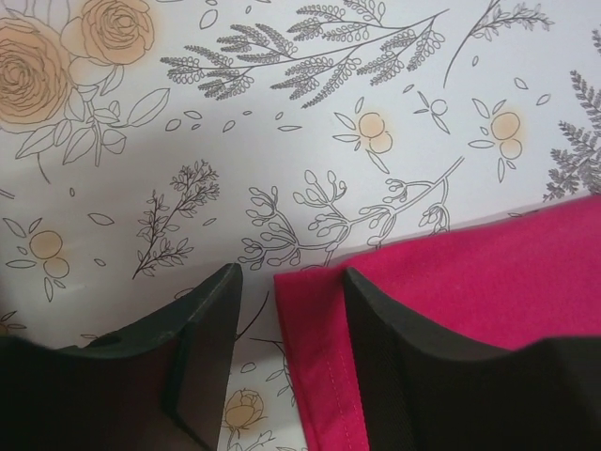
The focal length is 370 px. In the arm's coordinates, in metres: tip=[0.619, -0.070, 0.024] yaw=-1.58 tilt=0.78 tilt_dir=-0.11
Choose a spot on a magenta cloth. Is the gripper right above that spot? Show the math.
Magenta cloth: pixel (514, 282)
Going straight down, the gripper lands at: (288, 271)
Offset right in the picture ≈ 0.099 m
Offset up in the picture ≈ -0.006 m
Picture right, in the arm's axes = (cos(yaw), sin(yaw)) = (cos(-1.58), sin(-1.58)) = (-0.009, -1.000)
Picture up, in the arm's axes = (-sin(yaw), cos(yaw)) = (1.000, -0.009)
Move = offset right × picture right + offset up × picture up = 0.099 × (-0.009, -1.000) + (-0.006) × (1.000, -0.009) = (-0.007, -0.099) m
Goal = tip + move = (0.619, -0.070) + (-0.007, -0.099) = (0.612, -0.169) m
Length of the move = √((-0.007)² + (-0.099)²) = 0.099 m
Lined up (within 0.02 m)? 0.099 ≥ 0.02, so no
